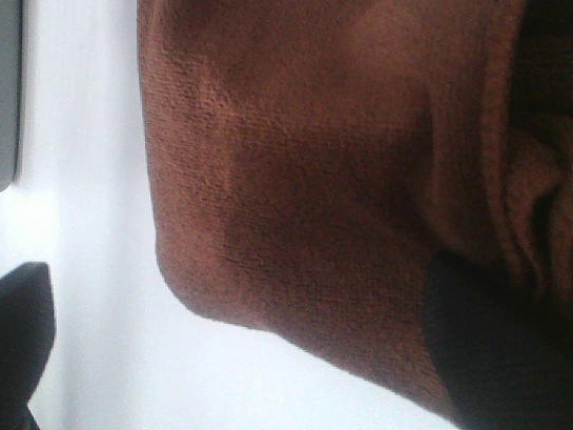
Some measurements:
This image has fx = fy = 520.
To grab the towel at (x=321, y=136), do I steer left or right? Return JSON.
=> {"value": "right"}
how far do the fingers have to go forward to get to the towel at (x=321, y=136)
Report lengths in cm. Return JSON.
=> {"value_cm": 2.7}
